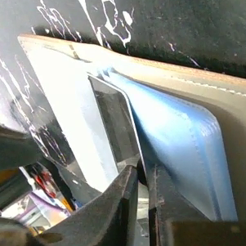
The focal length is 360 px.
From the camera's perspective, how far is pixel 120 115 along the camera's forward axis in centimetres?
14.8

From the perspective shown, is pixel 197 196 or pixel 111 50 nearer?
pixel 197 196

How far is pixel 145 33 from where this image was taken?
0.117m

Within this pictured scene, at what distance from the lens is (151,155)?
0.445 feet

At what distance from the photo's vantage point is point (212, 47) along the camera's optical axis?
97 mm

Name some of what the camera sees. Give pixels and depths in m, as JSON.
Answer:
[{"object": "dark credit card", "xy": [110, 114], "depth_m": 0.155}]

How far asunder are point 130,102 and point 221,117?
4.0cm

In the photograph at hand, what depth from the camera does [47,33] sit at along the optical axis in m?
0.182

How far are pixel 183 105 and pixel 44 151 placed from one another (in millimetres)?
282

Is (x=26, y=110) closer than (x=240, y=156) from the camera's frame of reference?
No

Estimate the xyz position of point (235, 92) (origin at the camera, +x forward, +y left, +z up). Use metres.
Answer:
(0.094, -0.031, 0.008)

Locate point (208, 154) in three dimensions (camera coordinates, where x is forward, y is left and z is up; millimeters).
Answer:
(105, -26, -9)

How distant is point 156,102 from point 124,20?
3.0 centimetres

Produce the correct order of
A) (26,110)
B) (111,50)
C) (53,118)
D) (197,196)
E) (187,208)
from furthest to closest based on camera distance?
1. (26,110)
2. (53,118)
3. (111,50)
4. (197,196)
5. (187,208)

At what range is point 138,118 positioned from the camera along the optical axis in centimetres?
13.2

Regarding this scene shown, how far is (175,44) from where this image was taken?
0.108 meters

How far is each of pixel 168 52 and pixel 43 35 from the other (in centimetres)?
9.5

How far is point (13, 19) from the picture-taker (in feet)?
0.686
